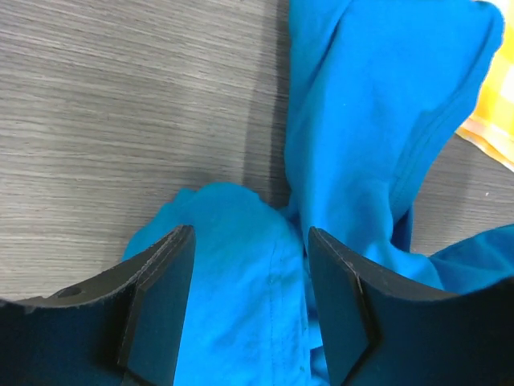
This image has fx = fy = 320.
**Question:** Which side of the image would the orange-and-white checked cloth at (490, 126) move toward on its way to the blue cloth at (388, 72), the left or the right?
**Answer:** left

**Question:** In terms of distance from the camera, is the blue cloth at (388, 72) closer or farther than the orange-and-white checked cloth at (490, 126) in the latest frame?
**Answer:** closer

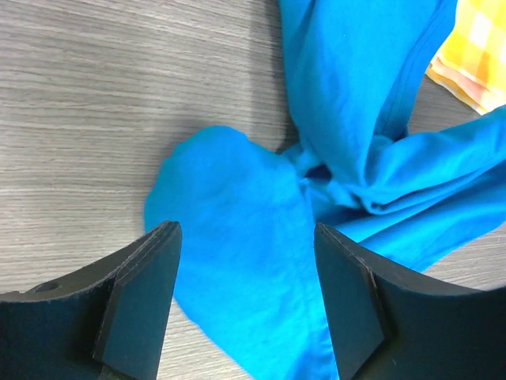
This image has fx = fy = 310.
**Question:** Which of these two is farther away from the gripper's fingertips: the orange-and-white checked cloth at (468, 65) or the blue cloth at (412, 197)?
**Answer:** orange-and-white checked cloth

